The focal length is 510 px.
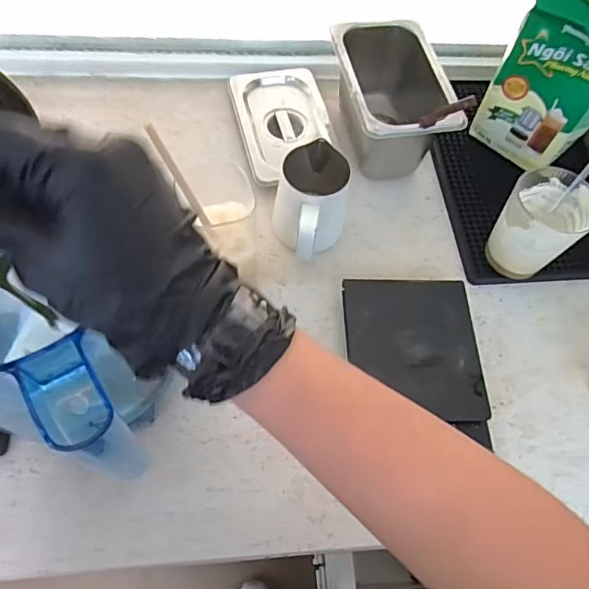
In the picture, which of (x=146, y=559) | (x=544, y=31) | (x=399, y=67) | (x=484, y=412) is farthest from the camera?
(x=399, y=67)

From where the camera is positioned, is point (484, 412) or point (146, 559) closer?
point (146, 559)

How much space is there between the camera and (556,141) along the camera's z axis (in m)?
0.548

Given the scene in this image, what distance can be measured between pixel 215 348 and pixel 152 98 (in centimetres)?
52.8

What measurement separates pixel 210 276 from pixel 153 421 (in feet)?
0.914

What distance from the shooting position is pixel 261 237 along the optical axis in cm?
53.8

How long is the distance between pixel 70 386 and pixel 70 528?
0.651ft

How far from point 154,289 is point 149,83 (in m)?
0.539

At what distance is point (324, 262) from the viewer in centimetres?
52.2

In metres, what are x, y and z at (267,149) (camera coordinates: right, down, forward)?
(-0.031, -0.164, 0.580)

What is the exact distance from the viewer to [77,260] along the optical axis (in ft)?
0.601

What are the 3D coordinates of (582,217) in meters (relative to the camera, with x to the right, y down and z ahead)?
(0.268, -0.072, 0.476)

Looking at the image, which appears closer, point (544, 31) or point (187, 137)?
point (544, 31)

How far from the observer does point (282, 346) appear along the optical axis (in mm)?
205

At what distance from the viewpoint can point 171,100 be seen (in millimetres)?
630

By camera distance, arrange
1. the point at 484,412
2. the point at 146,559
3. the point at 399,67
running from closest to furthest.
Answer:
the point at 146,559 < the point at 484,412 < the point at 399,67

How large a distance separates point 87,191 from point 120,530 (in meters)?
0.329

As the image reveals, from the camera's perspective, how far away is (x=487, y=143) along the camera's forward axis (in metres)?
0.600

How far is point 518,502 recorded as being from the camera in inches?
8.40

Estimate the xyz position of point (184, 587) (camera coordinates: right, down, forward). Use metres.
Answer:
(-0.230, 0.612, 1.078)

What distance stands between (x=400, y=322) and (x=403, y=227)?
0.435 feet

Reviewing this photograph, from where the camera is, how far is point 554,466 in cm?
45.3

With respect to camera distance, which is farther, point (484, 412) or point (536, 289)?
point (536, 289)
